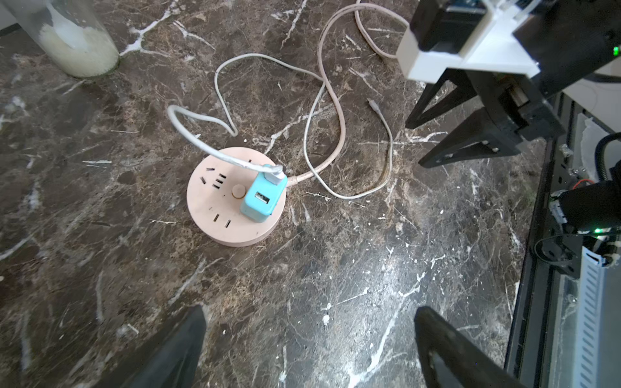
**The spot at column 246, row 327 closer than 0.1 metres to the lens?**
no

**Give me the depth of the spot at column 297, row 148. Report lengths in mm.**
297 millimetres

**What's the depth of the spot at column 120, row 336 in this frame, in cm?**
20 centimetres

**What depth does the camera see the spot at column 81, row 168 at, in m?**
0.23 metres

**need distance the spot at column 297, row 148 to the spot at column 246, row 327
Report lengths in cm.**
21 centimetres

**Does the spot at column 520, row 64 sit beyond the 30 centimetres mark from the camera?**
no

